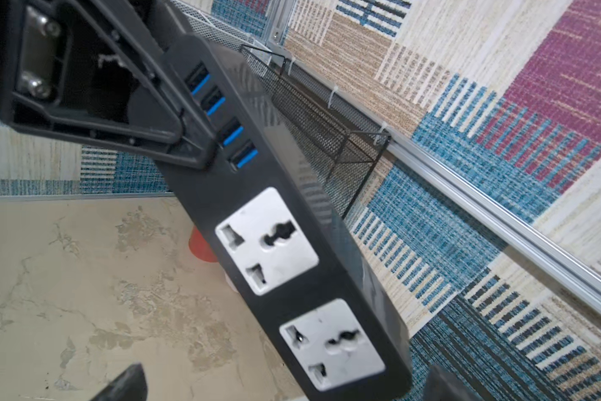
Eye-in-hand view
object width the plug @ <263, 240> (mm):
32
